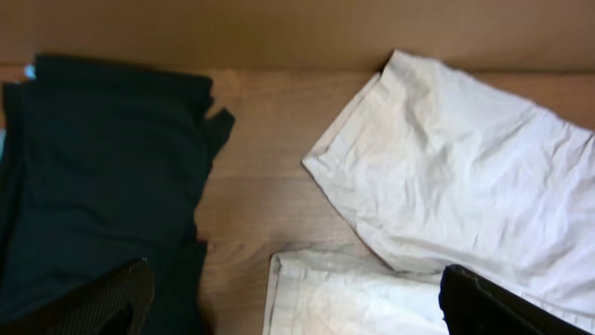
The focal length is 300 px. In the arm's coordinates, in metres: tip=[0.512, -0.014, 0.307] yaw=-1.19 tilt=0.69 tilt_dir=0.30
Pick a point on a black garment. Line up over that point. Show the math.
Black garment: at (112, 144)
Spot straight below the gripper: (281, 248)
Gap right in the image ≈ -0.221 m
Gap up in the image ≈ 0.127 m
Image right, in the arm's axes = (cos(yaw), sin(yaw)) = (cos(-1.19), sin(-1.19)) = (0.372, -0.928)
Image up, in the arm's axes = (-sin(yaw), cos(yaw)) = (0.928, 0.372)
Move = gap right × image right + gap up × image up = -0.221 × (0.372, -0.928) + 0.127 × (0.928, 0.372) = (0.036, 0.252) m
Target = tip + move = (0.512, -0.014) + (0.036, 0.252) = (0.548, 0.238) m
Length of the move = √(0.036² + 0.252²) = 0.255 m
Already lined up (within 0.02 m)? 0.255 ≥ 0.02, so no
